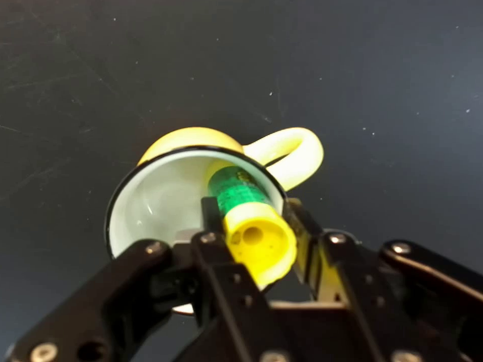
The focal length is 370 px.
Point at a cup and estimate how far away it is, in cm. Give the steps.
Location: (154, 208)
Endpoints: (108, 206), (321, 146)
Apparent size = √((321 - 108)² + (206 - 146)²) = 221 px
Actual size ≈ 11.7 cm
Distance = focal length · actual size / apparent size = 370 · 11.7 / 221 = 19.6 cm
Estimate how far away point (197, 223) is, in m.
0.215
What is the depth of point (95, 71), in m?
0.249
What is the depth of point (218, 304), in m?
0.089
